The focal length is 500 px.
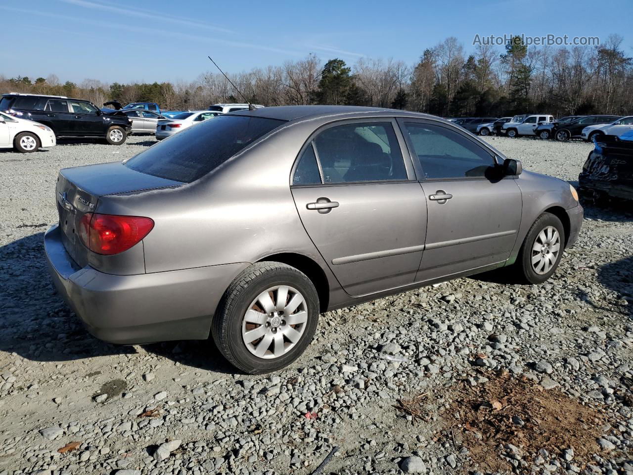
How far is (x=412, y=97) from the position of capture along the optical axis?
70.4m

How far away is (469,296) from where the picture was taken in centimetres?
461

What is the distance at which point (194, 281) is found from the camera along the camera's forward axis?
286 centimetres

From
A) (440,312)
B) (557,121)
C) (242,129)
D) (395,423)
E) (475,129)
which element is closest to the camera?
(395,423)

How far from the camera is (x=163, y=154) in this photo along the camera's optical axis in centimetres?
368

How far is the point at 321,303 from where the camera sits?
356 cm

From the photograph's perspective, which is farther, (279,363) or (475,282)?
(475,282)

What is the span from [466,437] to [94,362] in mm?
2377

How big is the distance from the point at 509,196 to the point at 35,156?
48.4ft

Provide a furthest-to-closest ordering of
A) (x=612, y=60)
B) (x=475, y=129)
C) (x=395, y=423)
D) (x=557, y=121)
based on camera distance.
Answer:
1. (x=612, y=60)
2. (x=475, y=129)
3. (x=557, y=121)
4. (x=395, y=423)

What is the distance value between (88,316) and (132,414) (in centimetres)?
59

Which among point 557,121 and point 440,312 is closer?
point 440,312

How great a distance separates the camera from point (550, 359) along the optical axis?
350cm

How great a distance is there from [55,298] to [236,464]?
260cm

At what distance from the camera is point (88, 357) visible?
3.39m

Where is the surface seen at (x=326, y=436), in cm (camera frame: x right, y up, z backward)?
(5, -105, -267)

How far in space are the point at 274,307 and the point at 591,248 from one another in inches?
185

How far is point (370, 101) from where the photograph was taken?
226ft

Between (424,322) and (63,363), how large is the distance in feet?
8.65

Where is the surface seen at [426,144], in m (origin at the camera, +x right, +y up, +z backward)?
(0.90, 0.76, -4.11)

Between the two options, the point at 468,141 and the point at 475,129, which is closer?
the point at 468,141

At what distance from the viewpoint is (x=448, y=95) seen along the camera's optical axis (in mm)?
65562

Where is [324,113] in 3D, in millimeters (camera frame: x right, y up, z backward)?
(59, 889, -3615)
